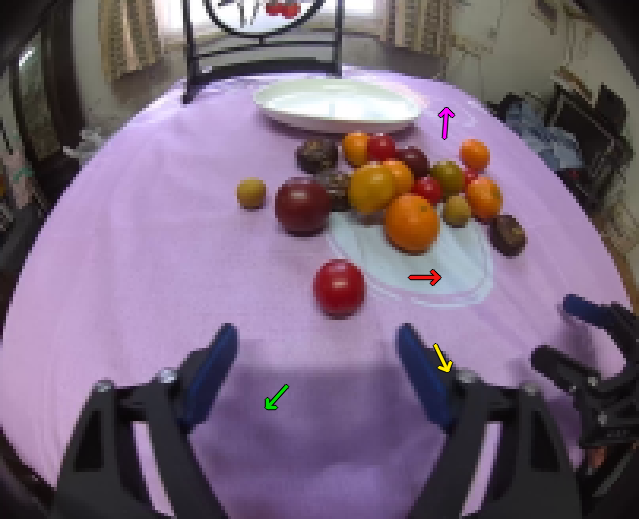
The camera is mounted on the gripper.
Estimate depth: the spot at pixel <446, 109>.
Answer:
Around 39.3 centimetres.
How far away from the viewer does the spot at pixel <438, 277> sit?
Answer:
That's 16.5 centimetres.
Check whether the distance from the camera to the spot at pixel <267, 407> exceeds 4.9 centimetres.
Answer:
yes
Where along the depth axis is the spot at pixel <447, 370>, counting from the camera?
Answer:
It's roughly 7.4 centimetres from the lens.
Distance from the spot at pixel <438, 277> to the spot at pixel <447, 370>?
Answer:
10.5 centimetres
